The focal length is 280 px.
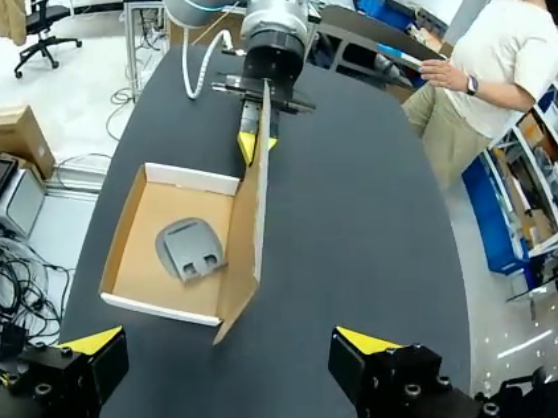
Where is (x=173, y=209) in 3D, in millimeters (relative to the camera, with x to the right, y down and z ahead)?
(-148, -1, 376)

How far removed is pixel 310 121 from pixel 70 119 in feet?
5.08

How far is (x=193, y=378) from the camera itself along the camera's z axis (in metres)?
0.27

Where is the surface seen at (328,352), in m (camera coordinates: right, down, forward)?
(0.073, 0.190, 0.338)

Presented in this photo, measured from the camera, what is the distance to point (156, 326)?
0.950ft

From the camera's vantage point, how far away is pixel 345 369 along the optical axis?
0.09m

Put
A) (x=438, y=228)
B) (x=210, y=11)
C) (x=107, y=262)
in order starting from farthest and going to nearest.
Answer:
1. (x=438, y=228)
2. (x=210, y=11)
3. (x=107, y=262)

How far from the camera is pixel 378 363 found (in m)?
0.07

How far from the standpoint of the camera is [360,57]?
212.6 centimetres

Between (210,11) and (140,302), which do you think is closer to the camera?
(140,302)

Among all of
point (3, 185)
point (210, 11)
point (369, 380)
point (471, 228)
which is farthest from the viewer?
point (471, 228)

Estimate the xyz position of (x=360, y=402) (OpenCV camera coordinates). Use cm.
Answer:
(3.0, 6.2, 7.4)

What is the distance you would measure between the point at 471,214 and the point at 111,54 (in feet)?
10.64

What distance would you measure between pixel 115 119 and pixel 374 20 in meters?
1.73

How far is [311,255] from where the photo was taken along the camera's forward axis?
0.41 m

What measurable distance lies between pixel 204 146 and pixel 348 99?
0.43 m

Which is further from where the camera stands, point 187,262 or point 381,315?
point 381,315

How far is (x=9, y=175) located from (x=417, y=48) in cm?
246.1

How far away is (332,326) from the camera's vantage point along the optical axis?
360 millimetres

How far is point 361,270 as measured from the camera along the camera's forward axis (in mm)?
420

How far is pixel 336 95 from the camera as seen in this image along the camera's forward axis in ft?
2.21

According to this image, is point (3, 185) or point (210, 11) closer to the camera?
point (210, 11)

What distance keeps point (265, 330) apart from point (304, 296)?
7.4 centimetres
